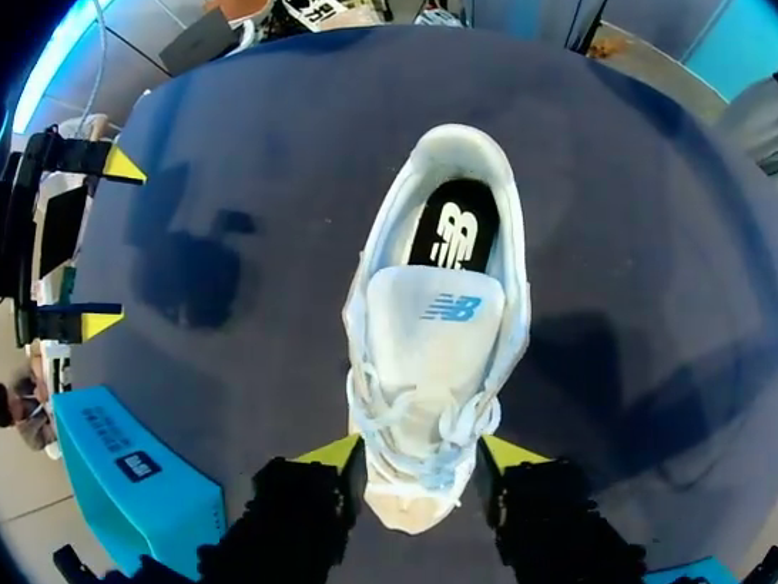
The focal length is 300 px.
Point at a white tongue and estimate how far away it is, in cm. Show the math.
Position in the image: (432, 315)
Endpoints: (371, 355), (484, 368)
Size in pixels = sqrt((484 - 371)^2 + (368 - 355)^2) = 114 px
Actual size: about 5.8 cm
Depth = focal length * actual size / size in pixels = 300 * 5.8 / 114 = 15.3 cm
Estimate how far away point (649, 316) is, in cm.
22.6
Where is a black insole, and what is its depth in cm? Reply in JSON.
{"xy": [458, 222], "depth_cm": 19.8}
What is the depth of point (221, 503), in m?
0.267
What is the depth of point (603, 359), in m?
0.231
